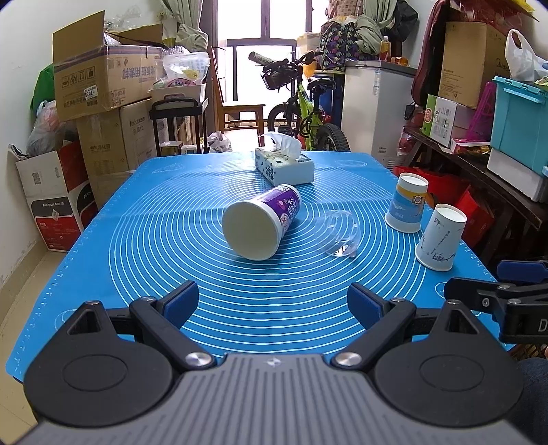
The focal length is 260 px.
- Depth estimate for the tissue box at (284, 164), please. No need to be exact.
- about 494 millimetres
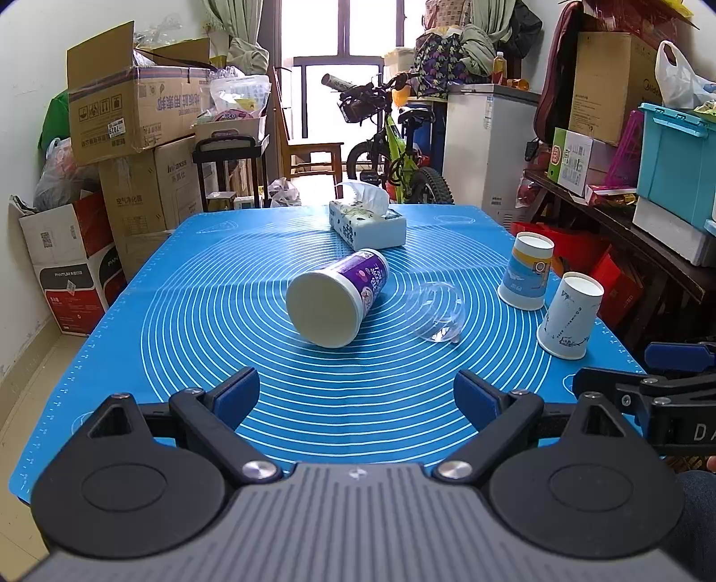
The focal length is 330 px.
- Depth estimate for the purple cup at (340, 297), please. No need to be exact.
- about 304 millimetres
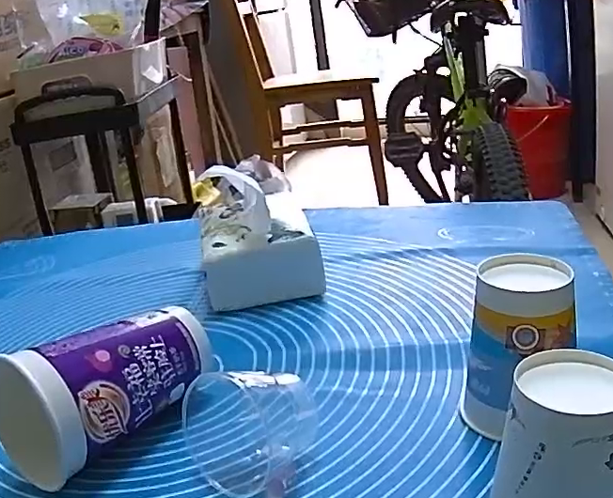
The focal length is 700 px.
- Depth estimate for the spot at (433, 272), please. No need to be exact.
- about 574 millimetres
